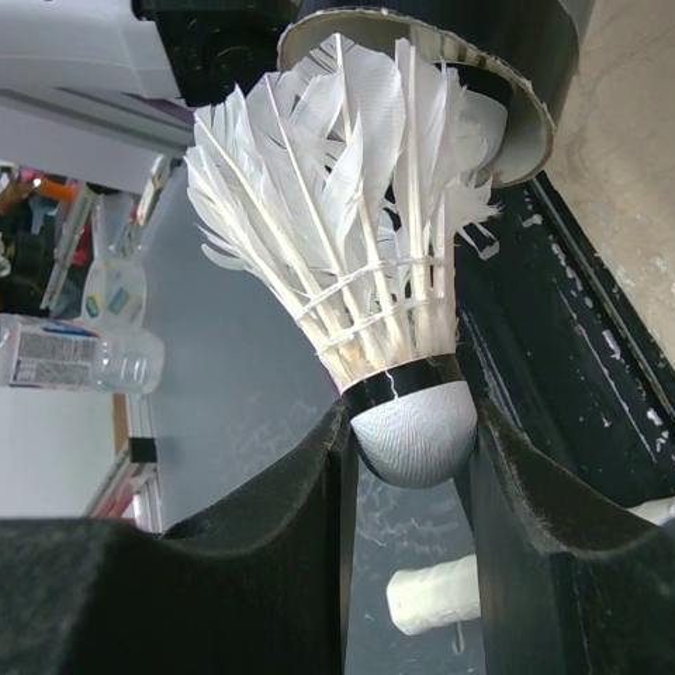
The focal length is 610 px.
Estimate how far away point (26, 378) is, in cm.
57.3
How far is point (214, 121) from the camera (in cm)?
11.9
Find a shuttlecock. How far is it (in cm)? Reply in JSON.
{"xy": [350, 127], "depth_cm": 11.5}
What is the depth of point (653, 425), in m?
0.237
